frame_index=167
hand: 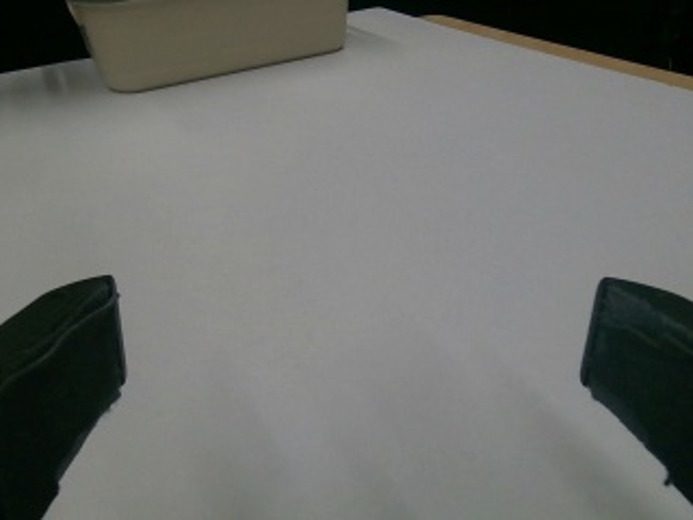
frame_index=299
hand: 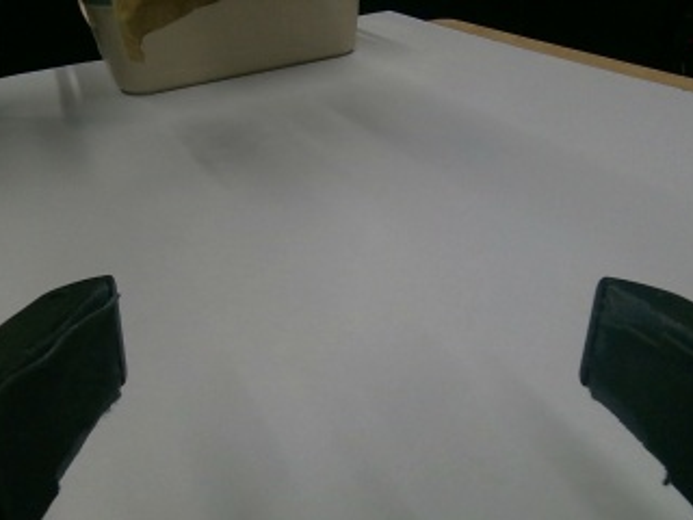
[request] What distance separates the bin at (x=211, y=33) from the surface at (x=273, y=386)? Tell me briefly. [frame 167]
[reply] Approximately 358 mm.
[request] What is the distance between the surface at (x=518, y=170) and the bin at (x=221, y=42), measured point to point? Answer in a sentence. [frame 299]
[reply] I get 284 mm.
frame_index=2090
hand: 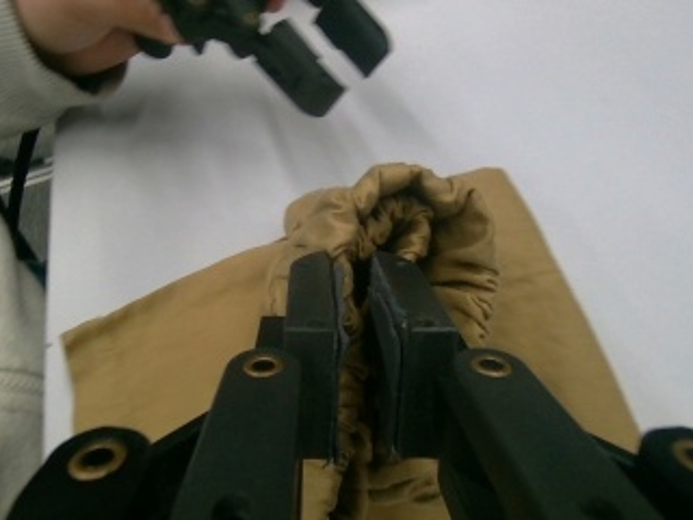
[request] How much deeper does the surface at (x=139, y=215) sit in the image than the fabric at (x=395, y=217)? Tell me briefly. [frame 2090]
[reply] 127 mm.
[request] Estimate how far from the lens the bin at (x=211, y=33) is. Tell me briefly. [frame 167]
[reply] Approximately 409 mm.
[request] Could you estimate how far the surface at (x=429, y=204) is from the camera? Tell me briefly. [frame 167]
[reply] Around 260 mm.
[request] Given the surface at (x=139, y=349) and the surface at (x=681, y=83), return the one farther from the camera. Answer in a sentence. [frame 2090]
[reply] That would be the surface at (x=681, y=83).
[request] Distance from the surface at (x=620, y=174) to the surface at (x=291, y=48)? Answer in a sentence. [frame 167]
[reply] My estimate is 315 mm.
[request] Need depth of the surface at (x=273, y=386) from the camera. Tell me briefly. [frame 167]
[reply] Around 167 mm.
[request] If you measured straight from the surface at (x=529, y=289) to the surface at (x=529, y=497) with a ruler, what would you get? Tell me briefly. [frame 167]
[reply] Roughly 92 mm.
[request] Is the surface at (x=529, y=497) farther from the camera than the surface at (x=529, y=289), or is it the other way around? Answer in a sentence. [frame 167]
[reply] The more distant is the surface at (x=529, y=289).
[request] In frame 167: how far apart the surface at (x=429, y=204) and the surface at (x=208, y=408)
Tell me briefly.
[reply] approx 159 mm
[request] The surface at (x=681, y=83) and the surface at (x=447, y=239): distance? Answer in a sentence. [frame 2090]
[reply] The distance is about 243 mm.
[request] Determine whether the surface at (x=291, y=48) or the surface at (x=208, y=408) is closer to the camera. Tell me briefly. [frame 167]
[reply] The surface at (x=208, y=408), it seems.
